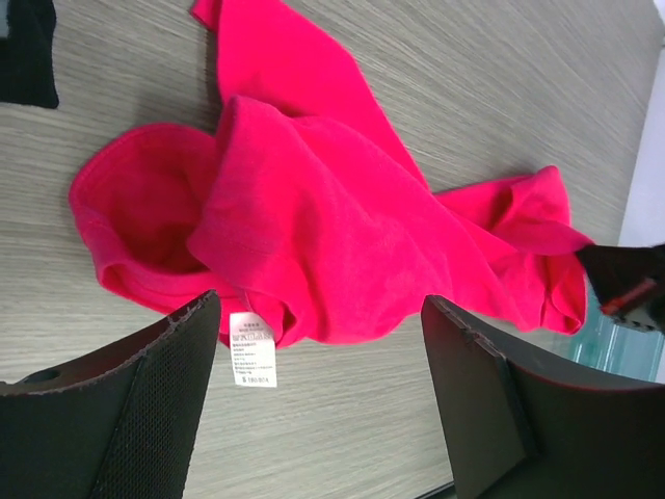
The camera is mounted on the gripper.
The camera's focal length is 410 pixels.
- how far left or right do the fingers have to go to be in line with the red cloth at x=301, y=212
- Approximately 0.4 inches to the left.
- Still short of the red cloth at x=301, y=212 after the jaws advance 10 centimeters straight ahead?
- No
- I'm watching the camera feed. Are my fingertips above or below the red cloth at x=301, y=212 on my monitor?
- In the 2D image, the fingertips are below the red cloth at x=301, y=212.
